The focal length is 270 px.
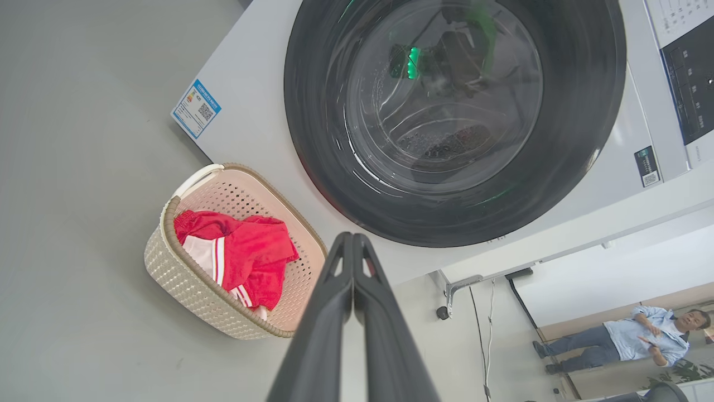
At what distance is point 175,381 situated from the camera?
36.4cm

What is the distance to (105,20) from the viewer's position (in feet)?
1.56

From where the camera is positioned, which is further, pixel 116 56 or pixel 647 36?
pixel 116 56

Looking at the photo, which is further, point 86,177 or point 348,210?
point 348,210

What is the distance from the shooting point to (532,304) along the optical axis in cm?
317.4

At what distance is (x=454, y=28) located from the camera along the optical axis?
40.7cm

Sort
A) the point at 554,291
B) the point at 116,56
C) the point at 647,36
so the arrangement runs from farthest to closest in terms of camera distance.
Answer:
the point at 554,291 > the point at 116,56 > the point at 647,36

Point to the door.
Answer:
[457, 118]

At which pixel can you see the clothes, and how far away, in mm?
(234, 257), 435 mm

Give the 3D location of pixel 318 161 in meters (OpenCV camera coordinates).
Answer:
(-0.070, -0.094, 0.487)

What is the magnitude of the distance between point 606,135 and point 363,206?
14.94 inches

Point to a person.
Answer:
[630, 341]

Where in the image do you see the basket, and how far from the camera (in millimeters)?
(184, 285), 368 millimeters

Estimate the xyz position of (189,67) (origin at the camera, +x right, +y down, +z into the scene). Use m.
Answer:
(-0.386, -0.335, 0.613)

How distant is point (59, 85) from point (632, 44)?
2.634 ft

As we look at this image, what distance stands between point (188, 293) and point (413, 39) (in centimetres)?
50.6

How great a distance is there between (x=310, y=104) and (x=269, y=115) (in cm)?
9.8

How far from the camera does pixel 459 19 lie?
396 mm

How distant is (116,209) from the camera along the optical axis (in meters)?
0.38

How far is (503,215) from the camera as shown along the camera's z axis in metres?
0.46

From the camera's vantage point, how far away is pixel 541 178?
0.42 m
